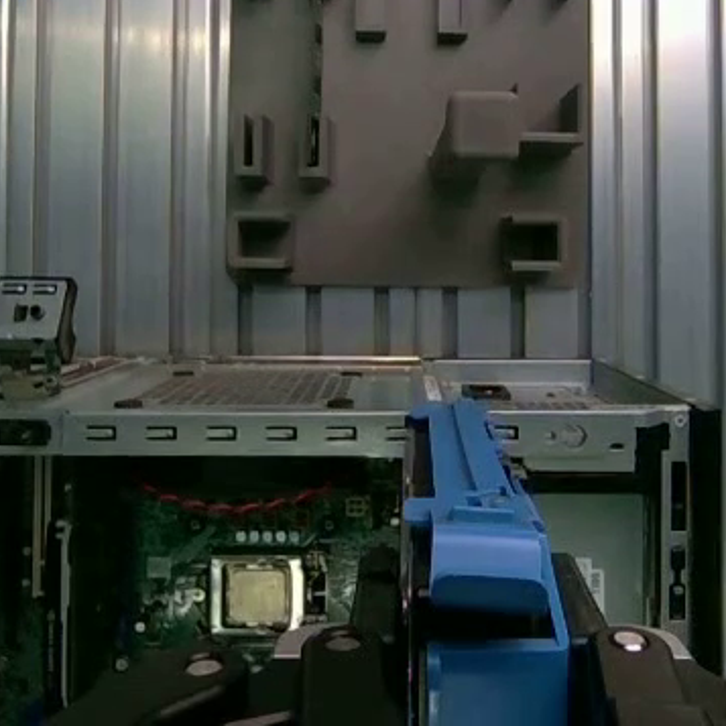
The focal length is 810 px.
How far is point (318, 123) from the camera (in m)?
0.446
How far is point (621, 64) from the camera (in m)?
0.479
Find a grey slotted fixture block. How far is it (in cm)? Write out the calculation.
Position in the image: (417, 35)
Opposite edges: (231, 99), (589, 102)
Apparent size = √((589 − 231)² + (102 − 99)²) = 358 px
True size ≈ 20.1 cm
Distance = focal length × true size / apparent size = 810 × 20.1 / 358 = 45.5 cm
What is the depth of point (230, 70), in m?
0.462
